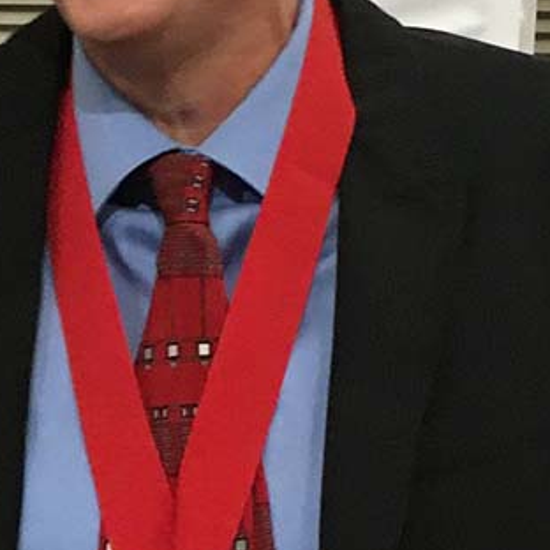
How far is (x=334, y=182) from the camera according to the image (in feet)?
3.37

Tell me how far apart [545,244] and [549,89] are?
0.12 m

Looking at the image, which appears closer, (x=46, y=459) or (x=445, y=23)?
(x=46, y=459)

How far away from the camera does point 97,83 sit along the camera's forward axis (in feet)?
3.52

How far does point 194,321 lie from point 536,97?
0.29m

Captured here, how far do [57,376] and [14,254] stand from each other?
9cm

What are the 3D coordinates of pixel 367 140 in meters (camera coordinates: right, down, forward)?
(0.06, -0.09, 1.03)

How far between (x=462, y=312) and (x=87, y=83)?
0.32m

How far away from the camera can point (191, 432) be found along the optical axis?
1.00 meters

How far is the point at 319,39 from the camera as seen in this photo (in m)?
1.07

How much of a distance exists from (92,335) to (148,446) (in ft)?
0.28

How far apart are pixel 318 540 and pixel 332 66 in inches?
13.0

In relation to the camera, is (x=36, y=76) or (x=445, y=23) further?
(x=445, y=23)

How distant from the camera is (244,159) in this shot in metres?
1.04

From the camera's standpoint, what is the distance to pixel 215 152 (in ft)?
3.41

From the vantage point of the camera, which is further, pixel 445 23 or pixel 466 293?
pixel 445 23

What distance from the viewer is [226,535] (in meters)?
0.97

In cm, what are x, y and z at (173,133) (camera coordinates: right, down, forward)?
(-7, -10, 106)

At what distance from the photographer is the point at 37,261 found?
3.41ft

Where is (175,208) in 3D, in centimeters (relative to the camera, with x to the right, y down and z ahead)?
(-7, -5, 104)

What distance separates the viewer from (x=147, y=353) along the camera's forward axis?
1037 millimetres
